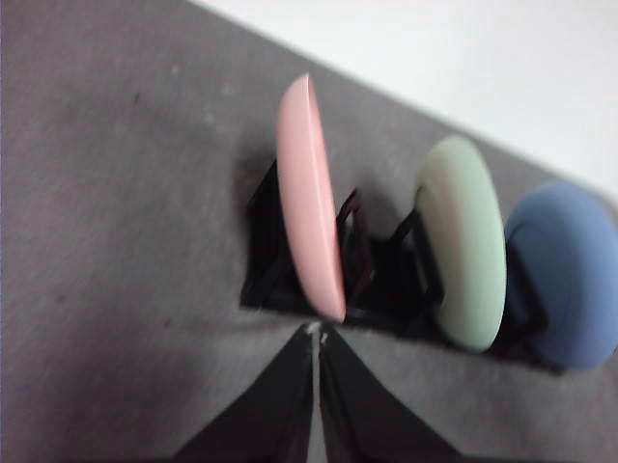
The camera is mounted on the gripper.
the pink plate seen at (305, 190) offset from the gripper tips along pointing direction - 0.161 m
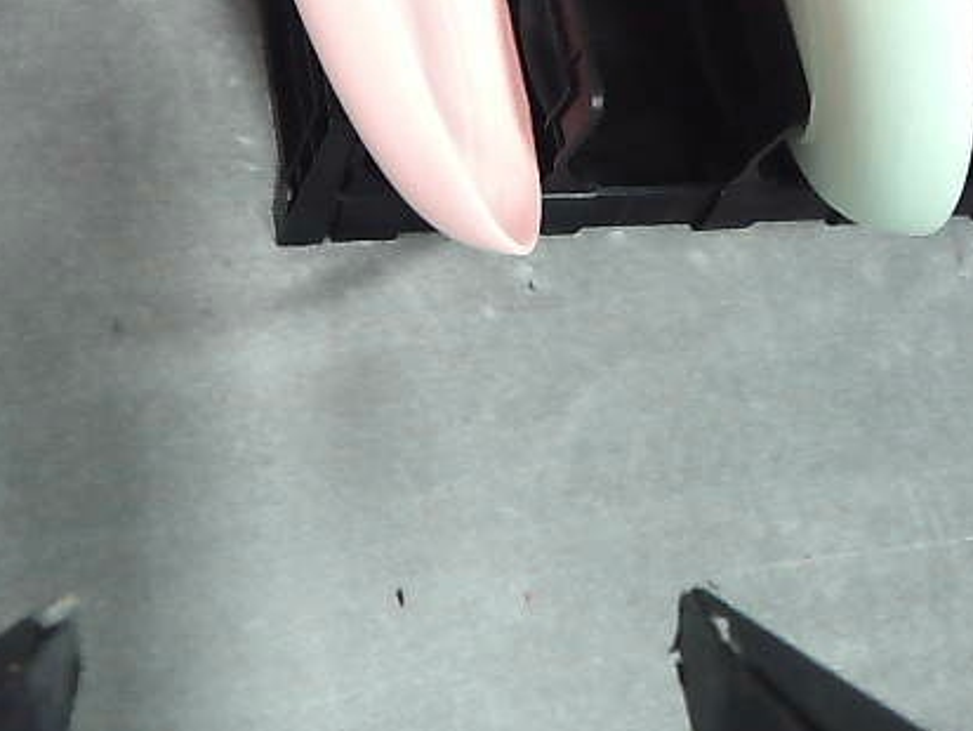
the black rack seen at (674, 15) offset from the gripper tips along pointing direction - 0.331 m
